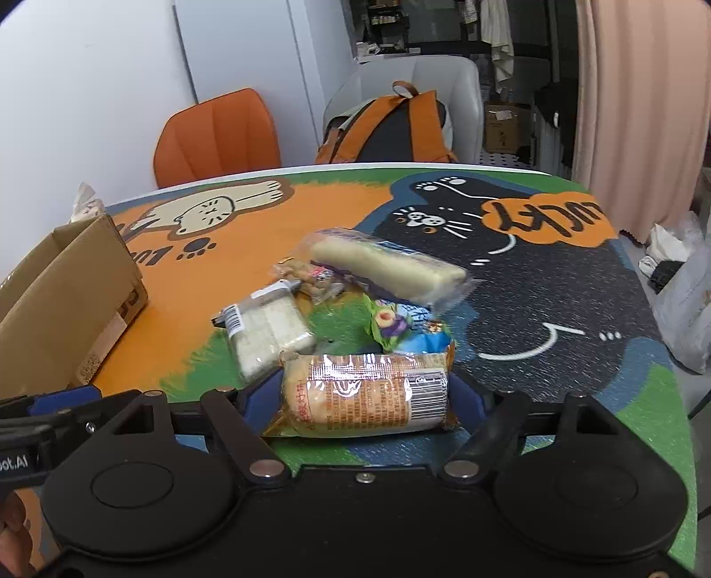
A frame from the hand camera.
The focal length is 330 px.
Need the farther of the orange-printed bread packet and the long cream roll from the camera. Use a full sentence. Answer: Between the orange-printed bread packet and the long cream roll, the greater distance from the camera belongs to the long cream roll.
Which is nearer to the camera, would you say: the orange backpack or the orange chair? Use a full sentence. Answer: The nearer to the camera, of the orange backpack and the orange chair, is the orange backpack.
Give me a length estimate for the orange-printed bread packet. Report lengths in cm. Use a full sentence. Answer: The estimated length of the orange-printed bread packet is 6.6 cm.
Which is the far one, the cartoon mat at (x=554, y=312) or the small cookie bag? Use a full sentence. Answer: Of the cartoon mat and the small cookie bag, the more distant from the viewpoint is the small cookie bag.
